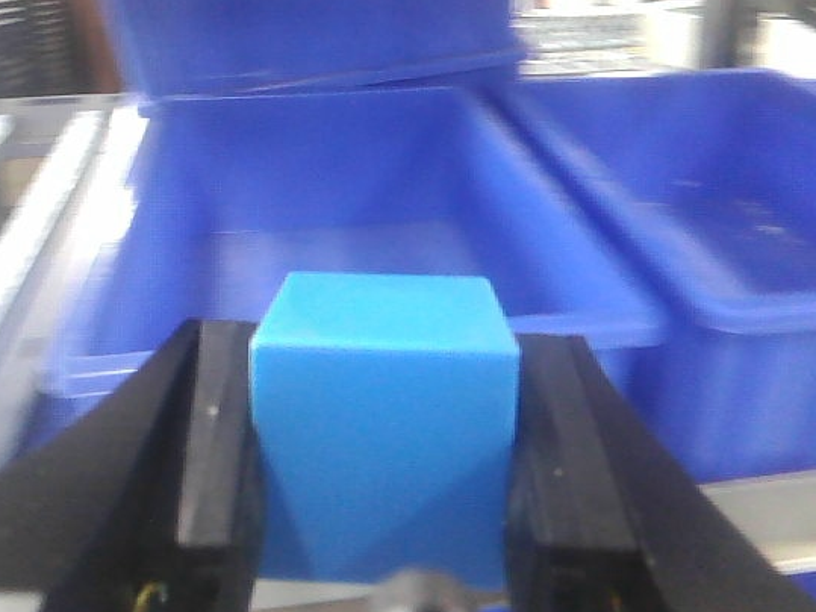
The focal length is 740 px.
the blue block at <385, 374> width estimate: 34 millimeters
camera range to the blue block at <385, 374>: 98 millimeters
